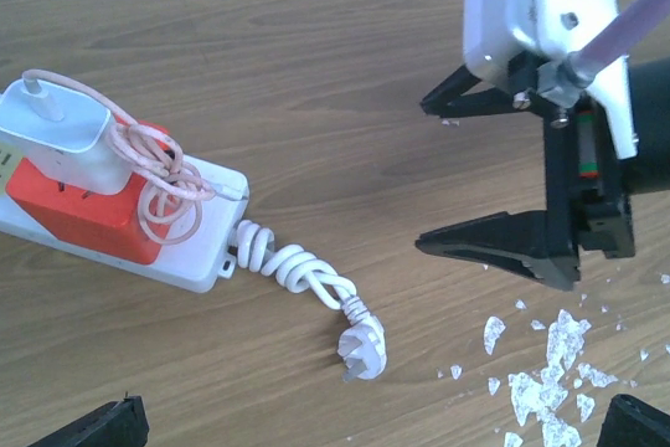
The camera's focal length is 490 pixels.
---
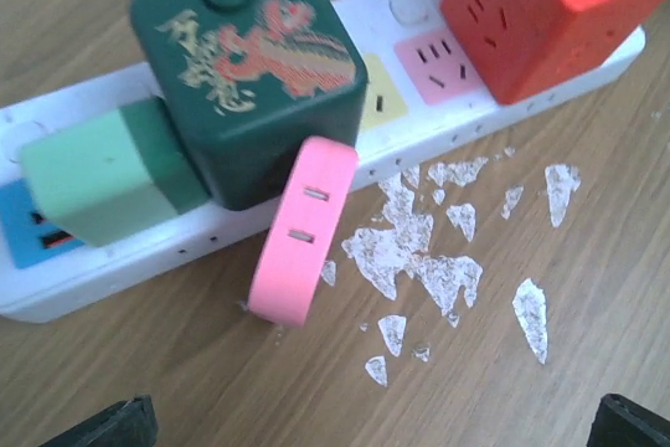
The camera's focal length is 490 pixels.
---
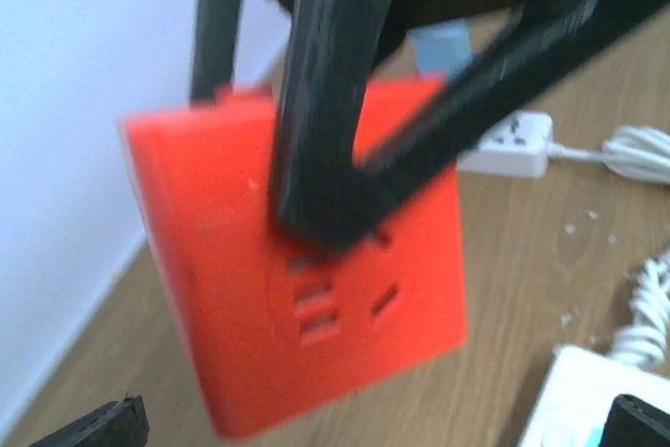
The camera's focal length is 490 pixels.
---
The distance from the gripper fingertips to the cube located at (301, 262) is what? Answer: 3.7 cm.
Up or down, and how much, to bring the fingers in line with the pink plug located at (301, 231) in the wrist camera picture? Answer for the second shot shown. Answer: 2.0 cm up.
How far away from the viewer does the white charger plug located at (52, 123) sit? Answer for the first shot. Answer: 19.6 cm.
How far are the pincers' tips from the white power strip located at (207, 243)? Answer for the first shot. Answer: 22.6 cm.
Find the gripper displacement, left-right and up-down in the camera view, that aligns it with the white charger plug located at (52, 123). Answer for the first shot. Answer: 12.9 cm left and 3.6 cm up.
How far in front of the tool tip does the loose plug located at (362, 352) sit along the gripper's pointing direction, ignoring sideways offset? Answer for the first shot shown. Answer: 17.1 cm.
